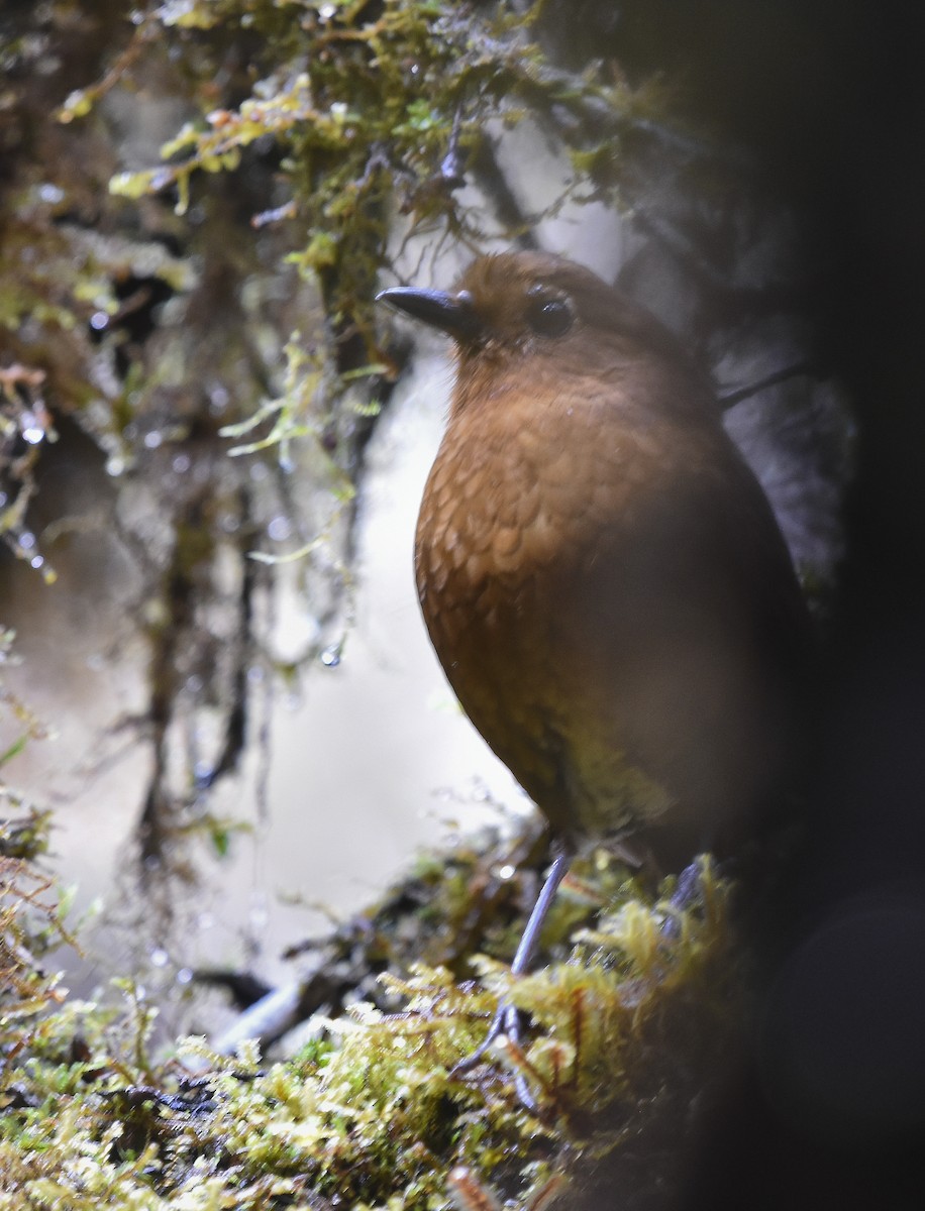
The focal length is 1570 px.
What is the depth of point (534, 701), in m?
0.309
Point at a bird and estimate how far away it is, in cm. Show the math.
Location: (602, 571)
Opposite edges: (523, 256), (681, 868)
Apparent span = sqrt((681 - 523)**2 + (868 - 256)**2) = 632 px
Physical span ~ 12.5 cm
Depth = focal length * physical span / apparent span = 1570 * 12.5 / 632 = 31.1 cm
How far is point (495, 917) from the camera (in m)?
0.422
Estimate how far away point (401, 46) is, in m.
0.365
